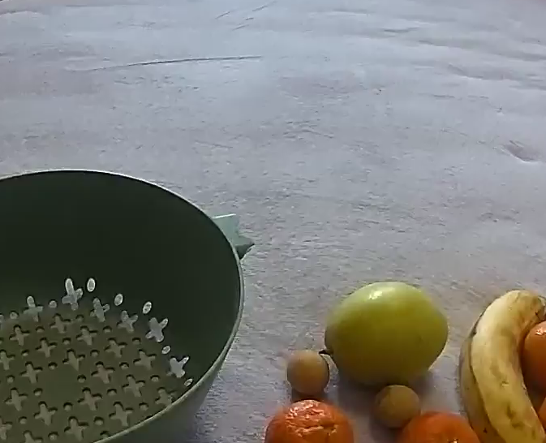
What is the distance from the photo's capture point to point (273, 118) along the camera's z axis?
0.611m

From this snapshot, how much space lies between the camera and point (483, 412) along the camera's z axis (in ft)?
1.045

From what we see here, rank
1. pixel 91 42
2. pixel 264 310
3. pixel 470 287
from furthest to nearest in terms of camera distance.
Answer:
pixel 91 42, pixel 470 287, pixel 264 310

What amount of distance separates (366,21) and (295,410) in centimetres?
77.2

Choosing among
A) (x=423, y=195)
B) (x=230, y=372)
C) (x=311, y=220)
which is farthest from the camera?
(x=423, y=195)

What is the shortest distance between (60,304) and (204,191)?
165mm

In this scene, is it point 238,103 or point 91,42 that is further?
point 91,42

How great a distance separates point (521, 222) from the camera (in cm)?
50.9

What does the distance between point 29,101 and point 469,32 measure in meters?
0.728

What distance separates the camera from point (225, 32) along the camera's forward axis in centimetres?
82.1

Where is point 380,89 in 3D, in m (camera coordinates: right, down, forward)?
(0.126, -0.159, 0.703)

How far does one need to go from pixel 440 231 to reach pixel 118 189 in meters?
0.262

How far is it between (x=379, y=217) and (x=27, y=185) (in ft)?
0.897

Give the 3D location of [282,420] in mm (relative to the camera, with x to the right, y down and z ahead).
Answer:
(5, 99, 291)

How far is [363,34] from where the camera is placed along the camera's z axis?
87.2cm

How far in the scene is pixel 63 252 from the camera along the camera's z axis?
36.8cm

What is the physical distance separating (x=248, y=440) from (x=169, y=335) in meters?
0.083

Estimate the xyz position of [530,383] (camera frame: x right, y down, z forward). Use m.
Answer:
(0.168, 0.098, 0.357)

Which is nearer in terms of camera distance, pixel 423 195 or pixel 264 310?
pixel 264 310

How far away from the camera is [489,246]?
0.474m

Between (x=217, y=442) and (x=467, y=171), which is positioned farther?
(x=467, y=171)

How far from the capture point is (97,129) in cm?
56.5

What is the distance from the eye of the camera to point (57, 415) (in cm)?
30.5
